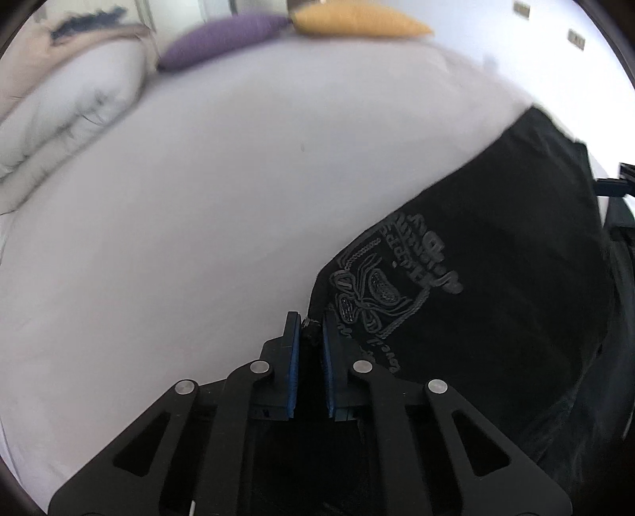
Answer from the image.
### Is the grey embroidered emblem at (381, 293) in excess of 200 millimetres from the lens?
No.

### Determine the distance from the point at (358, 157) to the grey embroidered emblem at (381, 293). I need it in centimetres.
Estimated: 12.1 centimetres.

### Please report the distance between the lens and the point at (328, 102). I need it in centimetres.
The point at (328, 102) sits about 24.2 centimetres away.

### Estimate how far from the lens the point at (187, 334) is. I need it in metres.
I'd say 0.131 metres.

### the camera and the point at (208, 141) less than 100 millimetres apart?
No.

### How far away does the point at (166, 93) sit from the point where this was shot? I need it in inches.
Roughly 12.7 inches from the viewpoint.

